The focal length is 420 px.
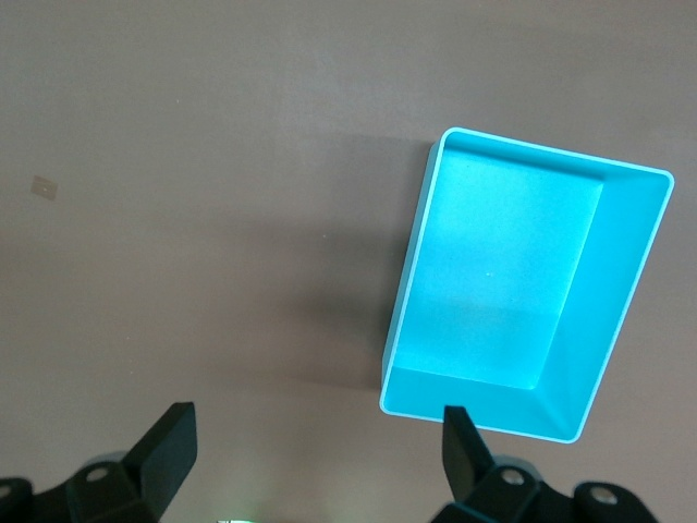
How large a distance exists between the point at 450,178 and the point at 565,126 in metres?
0.149

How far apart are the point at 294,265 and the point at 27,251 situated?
0.346 m

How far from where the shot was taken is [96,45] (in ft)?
1.574

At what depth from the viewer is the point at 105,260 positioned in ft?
1.779

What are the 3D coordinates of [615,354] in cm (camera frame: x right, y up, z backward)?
(36.1, -12.5, -57.0)

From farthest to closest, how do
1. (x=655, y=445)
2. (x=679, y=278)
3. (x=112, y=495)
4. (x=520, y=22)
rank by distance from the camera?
(x=655, y=445) > (x=679, y=278) > (x=520, y=22) > (x=112, y=495)

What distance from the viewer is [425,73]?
486 millimetres

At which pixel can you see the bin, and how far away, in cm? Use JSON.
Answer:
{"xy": [512, 274], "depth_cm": 54.2}

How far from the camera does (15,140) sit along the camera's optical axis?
1.658 feet

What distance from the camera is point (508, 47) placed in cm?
47.9

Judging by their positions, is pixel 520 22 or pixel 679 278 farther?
pixel 679 278

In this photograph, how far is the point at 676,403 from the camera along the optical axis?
58.9 centimetres

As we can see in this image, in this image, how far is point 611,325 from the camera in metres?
0.460

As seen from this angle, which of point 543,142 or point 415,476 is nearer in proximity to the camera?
point 543,142

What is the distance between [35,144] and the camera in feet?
1.663

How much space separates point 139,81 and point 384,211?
1.075 feet

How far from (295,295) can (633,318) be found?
45.1 centimetres

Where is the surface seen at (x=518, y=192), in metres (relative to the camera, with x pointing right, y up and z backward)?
(0.206, 0.087, -0.516)
